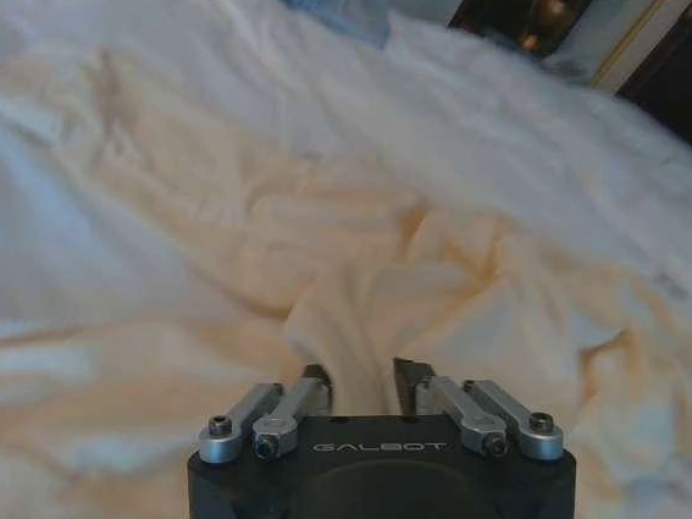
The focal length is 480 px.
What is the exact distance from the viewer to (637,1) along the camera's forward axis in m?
2.127

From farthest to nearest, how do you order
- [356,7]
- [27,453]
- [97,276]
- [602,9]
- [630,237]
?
[602,9] > [356,7] > [630,237] > [97,276] > [27,453]

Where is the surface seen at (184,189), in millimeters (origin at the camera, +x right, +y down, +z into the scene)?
(-113, -49, 335)

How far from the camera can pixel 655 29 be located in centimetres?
201.9

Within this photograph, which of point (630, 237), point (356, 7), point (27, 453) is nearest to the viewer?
point (27, 453)

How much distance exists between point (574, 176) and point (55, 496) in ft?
2.991

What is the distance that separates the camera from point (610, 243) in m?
0.702

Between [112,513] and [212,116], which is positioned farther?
[212,116]

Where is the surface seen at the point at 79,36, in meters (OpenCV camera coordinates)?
(-0.238, -0.200, 0.425)

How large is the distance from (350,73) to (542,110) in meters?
0.557

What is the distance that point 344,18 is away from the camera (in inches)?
36.24

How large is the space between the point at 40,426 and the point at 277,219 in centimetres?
20.4

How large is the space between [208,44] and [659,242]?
27.55 inches

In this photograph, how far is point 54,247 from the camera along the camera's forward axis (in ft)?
0.843

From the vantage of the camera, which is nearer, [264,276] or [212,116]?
[264,276]

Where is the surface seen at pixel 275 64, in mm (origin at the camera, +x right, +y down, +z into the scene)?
(-89, -247, 606)

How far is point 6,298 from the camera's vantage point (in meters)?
0.217

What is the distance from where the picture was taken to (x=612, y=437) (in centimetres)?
35.6

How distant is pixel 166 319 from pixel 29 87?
0.206m

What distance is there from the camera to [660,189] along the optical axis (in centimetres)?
88.7

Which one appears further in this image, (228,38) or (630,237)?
(630,237)

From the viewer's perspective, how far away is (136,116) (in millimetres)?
358

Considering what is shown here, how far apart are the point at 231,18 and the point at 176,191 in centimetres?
43.7
